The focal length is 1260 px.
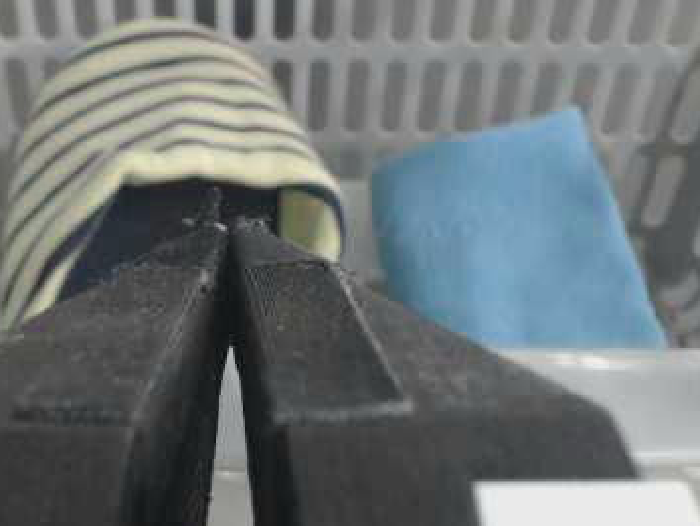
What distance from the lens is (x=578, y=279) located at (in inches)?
16.55

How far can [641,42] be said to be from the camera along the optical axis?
0.54 m

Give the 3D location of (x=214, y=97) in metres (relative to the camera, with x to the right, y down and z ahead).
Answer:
(-0.049, -0.059, 0.449)

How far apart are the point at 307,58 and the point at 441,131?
74 mm

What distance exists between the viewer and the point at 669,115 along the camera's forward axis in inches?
22.30

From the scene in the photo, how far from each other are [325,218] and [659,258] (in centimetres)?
24.5

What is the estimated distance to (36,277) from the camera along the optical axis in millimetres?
390

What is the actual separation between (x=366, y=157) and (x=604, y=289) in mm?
175

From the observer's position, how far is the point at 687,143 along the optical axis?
574mm

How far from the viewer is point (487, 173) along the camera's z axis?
0.45 m

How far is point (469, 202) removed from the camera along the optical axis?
1.459ft

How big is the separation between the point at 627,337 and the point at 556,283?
0.03 metres

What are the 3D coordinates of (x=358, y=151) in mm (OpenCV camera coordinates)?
(4, -50, 565)

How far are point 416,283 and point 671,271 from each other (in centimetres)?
21.1

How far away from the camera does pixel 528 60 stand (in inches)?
21.32

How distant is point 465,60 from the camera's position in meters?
0.54

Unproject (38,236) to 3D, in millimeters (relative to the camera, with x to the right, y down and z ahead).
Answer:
(-102, -9, 407)

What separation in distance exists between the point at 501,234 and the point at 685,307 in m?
0.17
